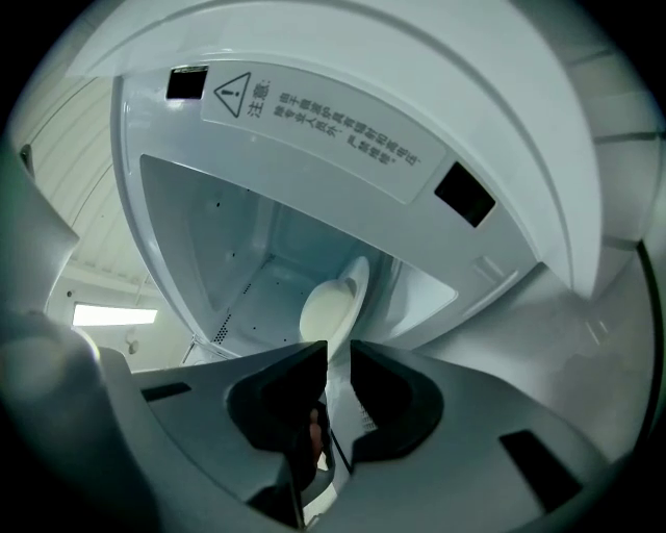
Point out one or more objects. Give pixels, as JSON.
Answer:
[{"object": "warning label", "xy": [312, 115]}, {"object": "dish", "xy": [331, 303]}, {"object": "cavity walls", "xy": [197, 238]}]

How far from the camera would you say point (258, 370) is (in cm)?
5.8

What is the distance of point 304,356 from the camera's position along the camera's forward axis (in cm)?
7.8
